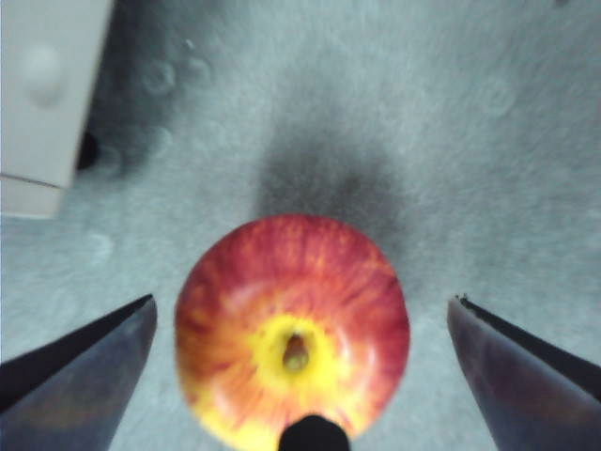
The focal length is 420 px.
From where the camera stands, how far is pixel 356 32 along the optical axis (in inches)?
7.31

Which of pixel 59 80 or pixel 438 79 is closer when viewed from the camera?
pixel 59 80

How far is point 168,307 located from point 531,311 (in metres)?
0.151

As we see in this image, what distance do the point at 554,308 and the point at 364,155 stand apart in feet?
0.322

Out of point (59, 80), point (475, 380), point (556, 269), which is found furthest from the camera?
point (556, 269)

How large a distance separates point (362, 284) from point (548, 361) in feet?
0.148

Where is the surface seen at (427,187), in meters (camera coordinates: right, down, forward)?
(0.050, -0.015, 0.178)

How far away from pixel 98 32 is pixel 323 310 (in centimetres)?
13.2

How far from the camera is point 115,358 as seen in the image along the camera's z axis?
0.102 m

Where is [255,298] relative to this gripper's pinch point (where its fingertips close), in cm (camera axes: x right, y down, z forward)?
(-1.4, -0.6, -2.3)

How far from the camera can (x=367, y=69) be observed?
18.4 centimetres

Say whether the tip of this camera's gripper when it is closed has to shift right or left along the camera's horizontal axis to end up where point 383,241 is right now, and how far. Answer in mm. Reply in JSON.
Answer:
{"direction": "right", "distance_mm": 32}

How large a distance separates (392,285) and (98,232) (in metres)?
0.137

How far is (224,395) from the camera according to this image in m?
0.109

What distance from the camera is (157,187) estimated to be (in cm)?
18.8

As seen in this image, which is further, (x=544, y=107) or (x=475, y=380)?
(x=544, y=107)

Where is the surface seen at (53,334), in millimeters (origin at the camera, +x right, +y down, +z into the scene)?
(-113, 49, 188)

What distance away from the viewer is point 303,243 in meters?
0.115

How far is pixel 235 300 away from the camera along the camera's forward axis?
4.38 inches

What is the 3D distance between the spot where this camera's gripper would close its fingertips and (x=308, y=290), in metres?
0.024

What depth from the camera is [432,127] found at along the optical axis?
180 millimetres

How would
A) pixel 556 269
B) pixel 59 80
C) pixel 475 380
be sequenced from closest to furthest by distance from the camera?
pixel 475 380
pixel 59 80
pixel 556 269

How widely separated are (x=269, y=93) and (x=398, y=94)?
0.183ft

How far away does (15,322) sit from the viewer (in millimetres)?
190

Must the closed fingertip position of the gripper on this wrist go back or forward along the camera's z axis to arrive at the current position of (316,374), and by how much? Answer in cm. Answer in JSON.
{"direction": "back", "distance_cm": 2.1}

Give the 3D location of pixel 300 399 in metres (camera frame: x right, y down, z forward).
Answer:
(-0.002, 0.046, 0.112)

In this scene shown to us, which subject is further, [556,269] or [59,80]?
[556,269]
